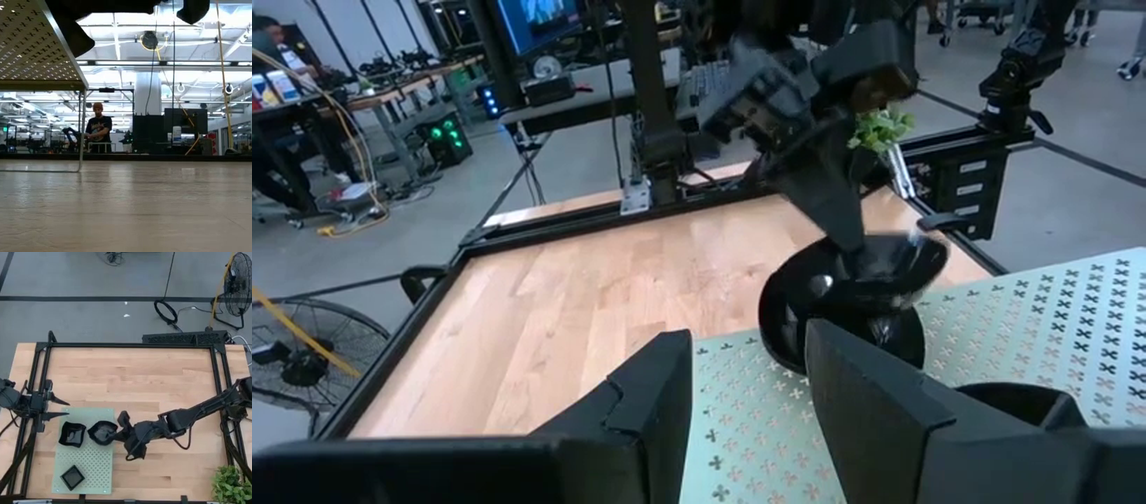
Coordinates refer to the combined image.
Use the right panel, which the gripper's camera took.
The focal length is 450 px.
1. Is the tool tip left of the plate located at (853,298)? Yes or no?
Yes.
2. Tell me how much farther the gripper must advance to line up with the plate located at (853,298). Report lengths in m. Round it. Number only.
0.11
